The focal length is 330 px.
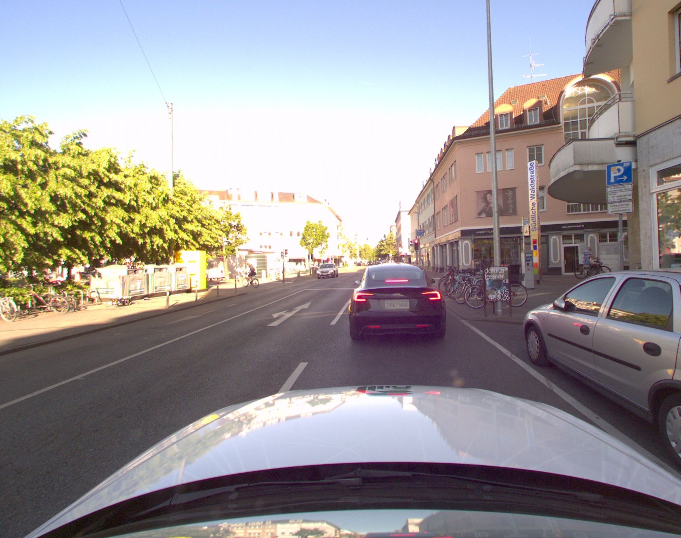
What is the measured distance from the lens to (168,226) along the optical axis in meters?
18.7

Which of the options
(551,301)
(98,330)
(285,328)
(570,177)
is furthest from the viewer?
(98,330)

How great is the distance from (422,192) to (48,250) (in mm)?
40050

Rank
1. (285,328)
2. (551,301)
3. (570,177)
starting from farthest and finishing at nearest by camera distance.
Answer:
1. (570,177)
2. (285,328)
3. (551,301)

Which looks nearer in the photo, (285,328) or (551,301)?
(551,301)

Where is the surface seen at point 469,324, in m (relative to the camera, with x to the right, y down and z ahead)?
(2.97, 1.24, 7.35)

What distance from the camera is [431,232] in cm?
4167

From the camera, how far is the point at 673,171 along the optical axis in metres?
7.15

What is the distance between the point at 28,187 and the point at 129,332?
7928mm

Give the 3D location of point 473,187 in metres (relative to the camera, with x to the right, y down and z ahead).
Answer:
(10.82, -6.49, 25.68)

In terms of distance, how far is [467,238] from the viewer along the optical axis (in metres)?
26.0

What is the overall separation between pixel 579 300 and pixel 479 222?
941 inches

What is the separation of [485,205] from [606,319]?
24711mm

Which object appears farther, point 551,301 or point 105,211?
point 105,211

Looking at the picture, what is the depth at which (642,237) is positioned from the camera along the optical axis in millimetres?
7570

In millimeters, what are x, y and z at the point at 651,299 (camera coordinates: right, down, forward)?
(2687, 264, 2594)

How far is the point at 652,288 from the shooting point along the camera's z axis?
8.42 feet

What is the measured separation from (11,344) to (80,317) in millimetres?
4143

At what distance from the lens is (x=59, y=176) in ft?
45.6

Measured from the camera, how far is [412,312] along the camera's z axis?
5688 millimetres

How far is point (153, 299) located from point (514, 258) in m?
23.8

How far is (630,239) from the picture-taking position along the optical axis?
969cm

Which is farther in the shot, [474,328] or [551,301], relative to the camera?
[474,328]
